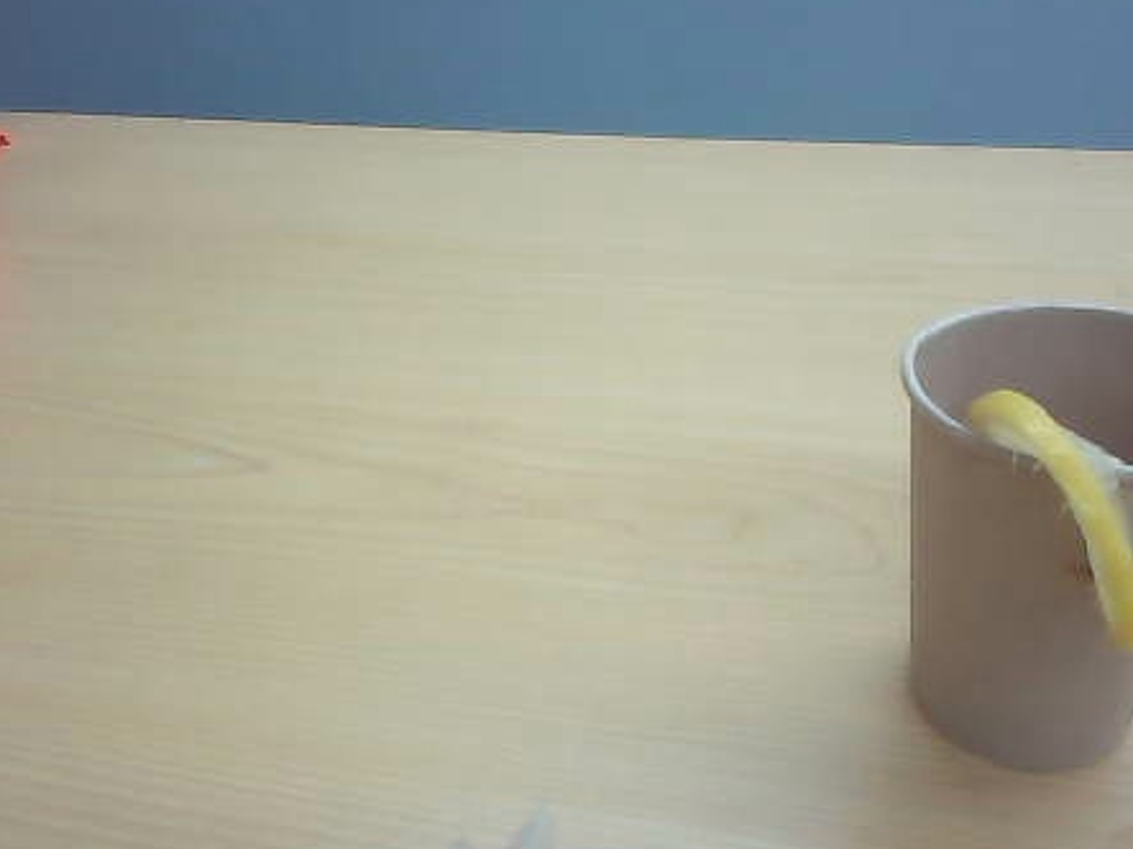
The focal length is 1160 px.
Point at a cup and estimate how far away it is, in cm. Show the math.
Pixel: (1019, 676)
Opposite edges: (1093, 308), (1093, 760)
Apparent span = 760 - 308 = 452 px
True span ≈ 10.7 cm
Distance = focal length * true span / apparent span = 1160 * 10.7 / 452 = 27.5 cm
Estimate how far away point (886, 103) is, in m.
1.502
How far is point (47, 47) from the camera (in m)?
2.075
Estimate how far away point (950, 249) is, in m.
0.541
